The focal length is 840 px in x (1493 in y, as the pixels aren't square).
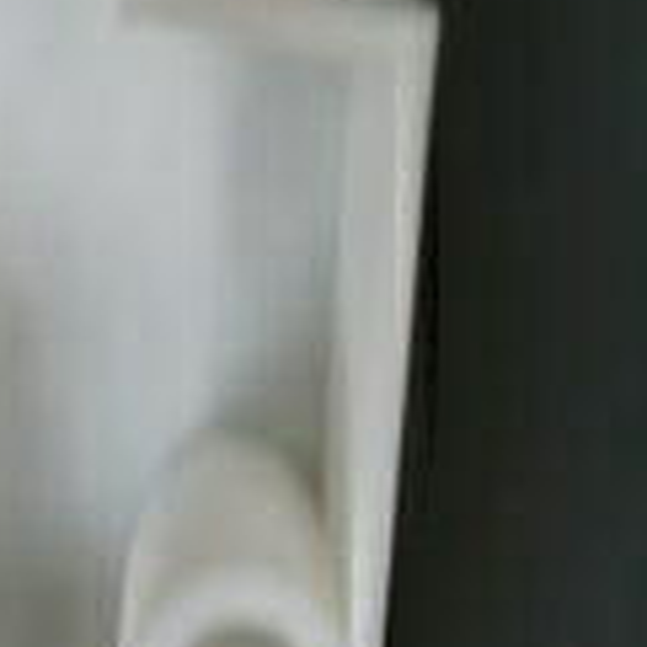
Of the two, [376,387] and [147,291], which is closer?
[376,387]

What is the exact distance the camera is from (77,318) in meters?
0.120

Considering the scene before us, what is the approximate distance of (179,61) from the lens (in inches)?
4.59

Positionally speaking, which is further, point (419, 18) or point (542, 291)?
point (542, 291)

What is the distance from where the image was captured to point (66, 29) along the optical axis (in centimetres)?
11.4

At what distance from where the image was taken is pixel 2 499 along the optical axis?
12.2 cm

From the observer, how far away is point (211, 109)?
11.8cm

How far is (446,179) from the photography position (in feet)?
0.418

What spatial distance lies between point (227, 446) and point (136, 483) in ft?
0.047

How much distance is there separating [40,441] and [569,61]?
0.274ft

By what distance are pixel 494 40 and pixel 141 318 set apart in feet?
0.183

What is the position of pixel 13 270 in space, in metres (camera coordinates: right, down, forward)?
(-0.044, -0.004, 0.117)

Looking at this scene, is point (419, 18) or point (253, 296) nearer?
point (419, 18)

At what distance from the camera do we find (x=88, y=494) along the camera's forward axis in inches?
4.89

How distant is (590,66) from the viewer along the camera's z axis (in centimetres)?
12.8

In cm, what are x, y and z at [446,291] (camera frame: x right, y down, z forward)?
(1.8, -0.3, 13.0)

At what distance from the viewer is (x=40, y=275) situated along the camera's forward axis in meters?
0.118

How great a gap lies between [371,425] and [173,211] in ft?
0.121

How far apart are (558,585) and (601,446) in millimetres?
14

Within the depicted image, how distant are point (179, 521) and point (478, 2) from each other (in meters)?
0.059

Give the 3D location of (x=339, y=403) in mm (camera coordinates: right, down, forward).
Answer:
(2, 6, 117)
